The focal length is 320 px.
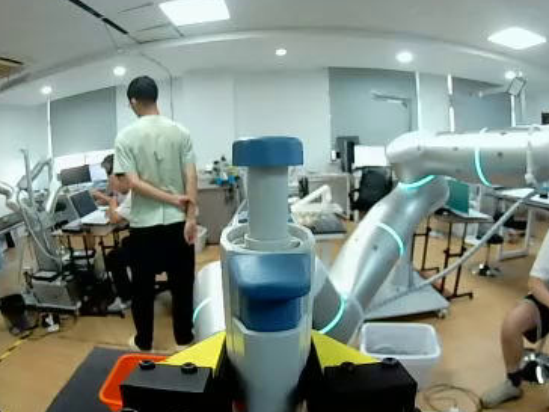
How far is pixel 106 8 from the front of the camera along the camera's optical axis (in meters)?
2.18

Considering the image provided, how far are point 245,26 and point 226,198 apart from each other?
7.004ft

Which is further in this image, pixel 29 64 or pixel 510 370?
pixel 29 64

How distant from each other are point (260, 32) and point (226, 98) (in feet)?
5.78

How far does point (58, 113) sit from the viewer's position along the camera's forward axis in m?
5.08

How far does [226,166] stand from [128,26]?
2.19m

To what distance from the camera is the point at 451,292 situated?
2.39m

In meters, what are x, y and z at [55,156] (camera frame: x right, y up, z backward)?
(-4.322, 1.020, -5.211)

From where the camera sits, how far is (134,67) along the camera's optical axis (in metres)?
4.04

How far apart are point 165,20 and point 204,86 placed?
2.17m

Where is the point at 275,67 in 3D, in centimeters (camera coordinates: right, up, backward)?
(2.3, 230.2, -497.0)

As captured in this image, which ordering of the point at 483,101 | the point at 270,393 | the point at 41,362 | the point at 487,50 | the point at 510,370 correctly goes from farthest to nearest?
the point at 483,101 > the point at 487,50 > the point at 41,362 > the point at 510,370 > the point at 270,393

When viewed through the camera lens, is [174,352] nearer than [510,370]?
No

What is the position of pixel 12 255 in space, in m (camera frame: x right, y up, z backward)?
(-3.818, -0.699, -3.491)

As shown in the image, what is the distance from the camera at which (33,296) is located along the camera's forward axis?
2199 millimetres

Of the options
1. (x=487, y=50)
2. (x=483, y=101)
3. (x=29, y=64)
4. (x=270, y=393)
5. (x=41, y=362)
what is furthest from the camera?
(x=483, y=101)

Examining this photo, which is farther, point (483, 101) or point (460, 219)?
point (483, 101)

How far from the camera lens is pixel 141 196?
66.20 inches

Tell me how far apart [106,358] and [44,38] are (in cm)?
333.0

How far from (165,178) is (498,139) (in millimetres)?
1636

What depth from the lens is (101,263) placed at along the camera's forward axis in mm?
2722

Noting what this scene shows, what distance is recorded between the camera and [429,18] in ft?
9.27

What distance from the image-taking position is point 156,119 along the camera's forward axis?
1.71 m
